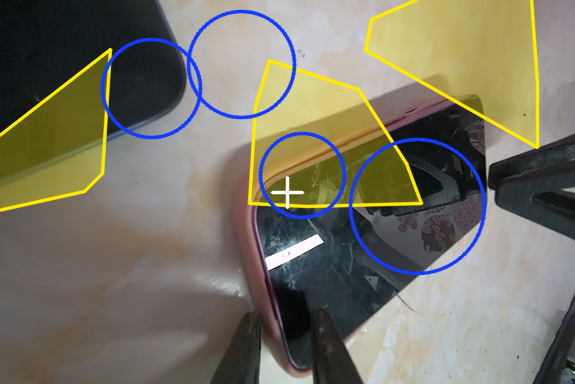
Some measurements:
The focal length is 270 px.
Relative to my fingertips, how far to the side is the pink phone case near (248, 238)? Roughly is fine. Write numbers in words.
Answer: ten millimetres to the left
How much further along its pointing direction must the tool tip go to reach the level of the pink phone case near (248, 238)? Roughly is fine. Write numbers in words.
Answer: eight millimetres
